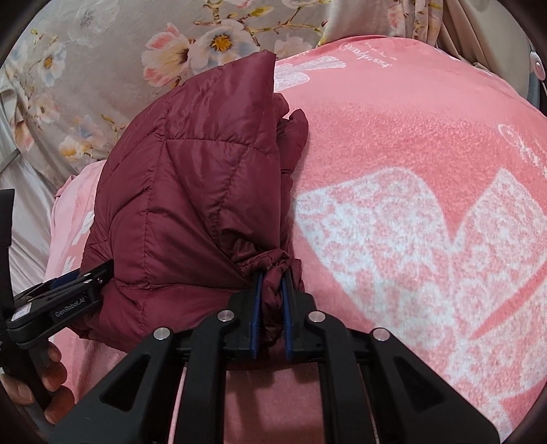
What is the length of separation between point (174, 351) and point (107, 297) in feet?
0.392

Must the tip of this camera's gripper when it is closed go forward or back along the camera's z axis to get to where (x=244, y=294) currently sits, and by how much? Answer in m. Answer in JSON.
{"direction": "back", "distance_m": 0.037}

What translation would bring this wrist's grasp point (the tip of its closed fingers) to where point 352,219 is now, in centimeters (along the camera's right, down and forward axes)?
(5.4, -3.8, 0.7)

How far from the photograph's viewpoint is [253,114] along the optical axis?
0.382 feet

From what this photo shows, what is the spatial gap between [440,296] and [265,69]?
0.616ft

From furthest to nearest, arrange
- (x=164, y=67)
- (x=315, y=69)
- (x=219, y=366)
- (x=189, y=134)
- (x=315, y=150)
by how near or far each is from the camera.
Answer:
(x=164, y=67), (x=315, y=69), (x=315, y=150), (x=189, y=134), (x=219, y=366)

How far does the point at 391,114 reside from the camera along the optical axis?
0.646 ft

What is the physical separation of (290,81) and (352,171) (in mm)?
349

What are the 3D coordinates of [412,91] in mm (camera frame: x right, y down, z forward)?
(215, -201, 222)

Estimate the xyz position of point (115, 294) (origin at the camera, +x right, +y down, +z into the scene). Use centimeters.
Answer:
(-12.2, 5.6, 12.1)

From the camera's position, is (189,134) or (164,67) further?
(164,67)

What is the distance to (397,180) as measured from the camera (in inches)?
5.50

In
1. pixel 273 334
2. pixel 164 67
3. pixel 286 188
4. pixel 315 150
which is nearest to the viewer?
pixel 273 334

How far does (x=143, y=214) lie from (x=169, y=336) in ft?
0.259

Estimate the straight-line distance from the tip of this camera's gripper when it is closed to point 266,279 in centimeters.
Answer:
2.7

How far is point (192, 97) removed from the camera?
129 millimetres

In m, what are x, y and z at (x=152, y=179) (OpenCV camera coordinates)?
(-0.076, -0.027, 0.115)

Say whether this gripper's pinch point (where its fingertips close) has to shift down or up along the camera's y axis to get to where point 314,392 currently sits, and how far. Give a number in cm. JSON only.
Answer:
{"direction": "down", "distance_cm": 5.1}

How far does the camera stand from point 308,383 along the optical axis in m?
0.083

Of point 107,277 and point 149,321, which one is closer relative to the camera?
point 149,321

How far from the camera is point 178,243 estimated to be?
0.346 feet

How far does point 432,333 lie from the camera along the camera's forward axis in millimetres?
73

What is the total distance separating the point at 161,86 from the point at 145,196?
2.086 feet

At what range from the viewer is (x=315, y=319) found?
7.2cm

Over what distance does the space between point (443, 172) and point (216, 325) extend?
185 mm

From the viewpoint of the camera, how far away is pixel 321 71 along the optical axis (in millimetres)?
382

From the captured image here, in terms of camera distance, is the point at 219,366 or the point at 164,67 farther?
the point at 164,67
